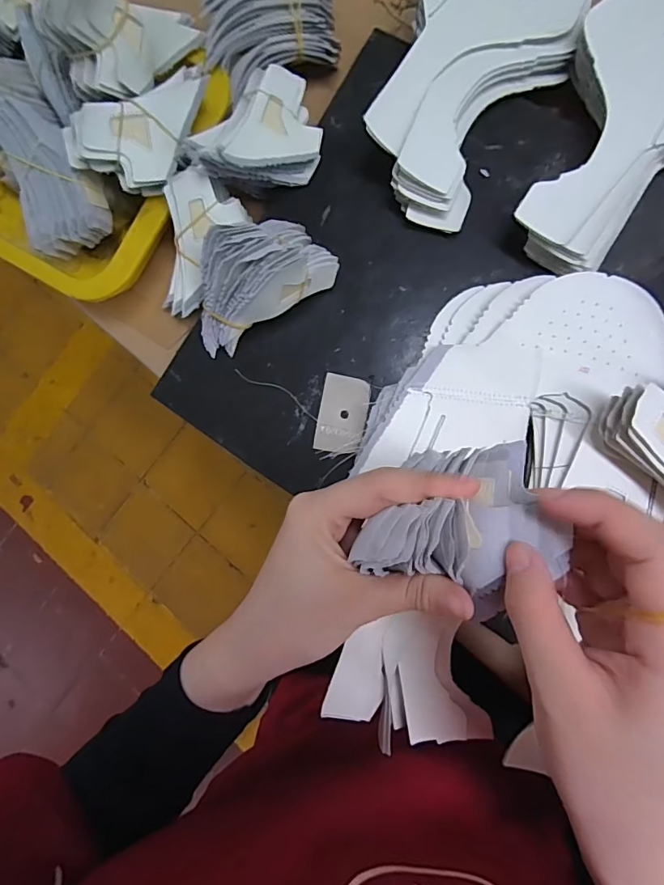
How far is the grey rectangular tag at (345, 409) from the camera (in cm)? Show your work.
Opposite edges: (350, 377), (334, 456)
Actual size ≈ 5.5 cm
Size in pixels = √((350 - 334)² + (456 - 377)²) = 81 px
Focal length ≈ 460 px
Depth = focal length · actual size / size in pixels = 460 · 5.5 / 81 = 31.2 cm
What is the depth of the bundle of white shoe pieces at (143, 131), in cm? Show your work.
Opposite edges: (63, 131), (190, 131)
Actual size ≈ 8.3 cm
Size in pixels = 190 - 63 = 127 px
Depth = focal length · actual size / size in pixels = 460 · 8.3 / 127 = 30.1 cm
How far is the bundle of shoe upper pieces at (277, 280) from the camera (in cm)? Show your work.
Opposite edges: (232, 225), (232, 356)
Actual size ≈ 8.4 cm
Size in pixels = 356 - 225 = 131 px
Depth = focal length · actual size / size in pixels = 460 · 8.4 / 131 = 29.5 cm
